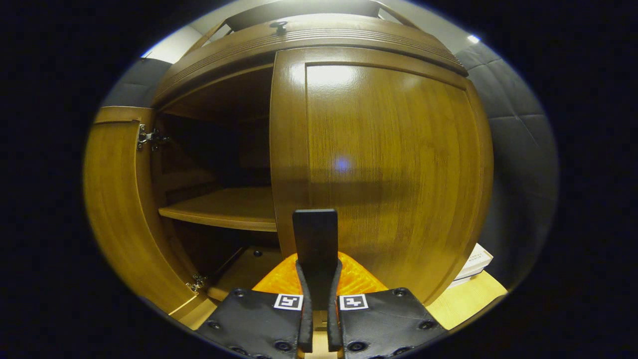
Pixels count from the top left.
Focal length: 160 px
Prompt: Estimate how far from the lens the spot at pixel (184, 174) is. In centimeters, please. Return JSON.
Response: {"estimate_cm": 24.8}

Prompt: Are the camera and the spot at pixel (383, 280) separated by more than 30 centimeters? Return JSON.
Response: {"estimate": false}

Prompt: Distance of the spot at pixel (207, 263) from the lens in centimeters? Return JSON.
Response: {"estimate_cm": 27.9}

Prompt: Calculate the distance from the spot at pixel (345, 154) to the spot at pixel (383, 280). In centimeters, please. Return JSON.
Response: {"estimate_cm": 17.6}

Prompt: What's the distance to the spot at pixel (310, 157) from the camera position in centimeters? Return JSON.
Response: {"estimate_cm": 13.4}

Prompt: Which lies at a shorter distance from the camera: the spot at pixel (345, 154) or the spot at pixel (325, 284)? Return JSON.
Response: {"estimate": "spot at pixel (325, 284)"}

